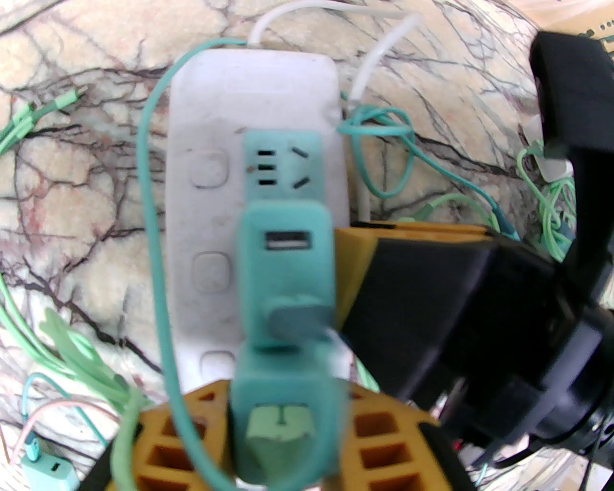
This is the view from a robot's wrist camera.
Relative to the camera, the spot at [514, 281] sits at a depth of 2.7 inches.
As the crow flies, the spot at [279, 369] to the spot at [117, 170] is 5.1 inches.
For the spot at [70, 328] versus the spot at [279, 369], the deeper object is the spot at [70, 328].
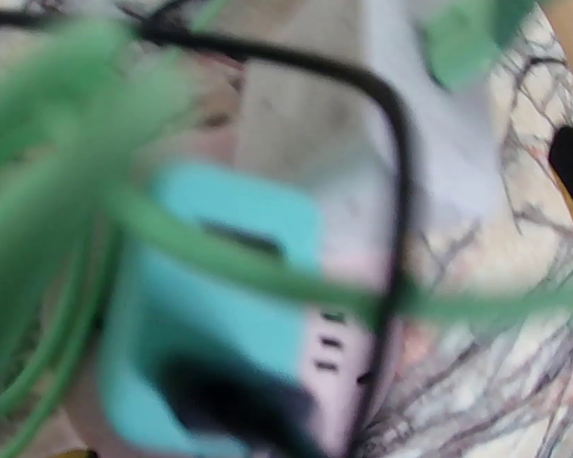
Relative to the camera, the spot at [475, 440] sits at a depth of 7.7 inches.
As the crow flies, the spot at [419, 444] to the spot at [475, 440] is 1.7 inches.
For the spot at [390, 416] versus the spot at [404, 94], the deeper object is the spot at [390, 416].
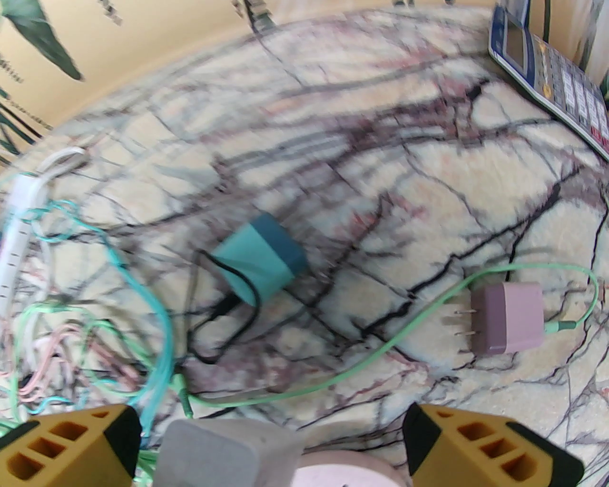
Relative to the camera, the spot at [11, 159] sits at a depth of 17.3 inches.
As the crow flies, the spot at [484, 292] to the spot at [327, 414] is 4.6 inches.
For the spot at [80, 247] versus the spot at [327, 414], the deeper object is the spot at [80, 247].
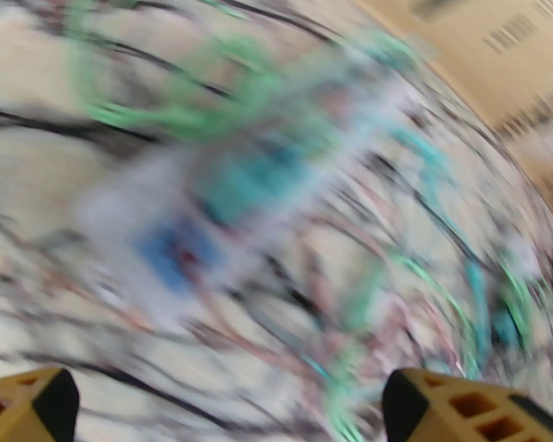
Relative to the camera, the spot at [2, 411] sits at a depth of 2.4 inches.
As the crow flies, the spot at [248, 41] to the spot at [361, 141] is 4.8 inches.
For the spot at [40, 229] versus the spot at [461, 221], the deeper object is the spot at [461, 221].
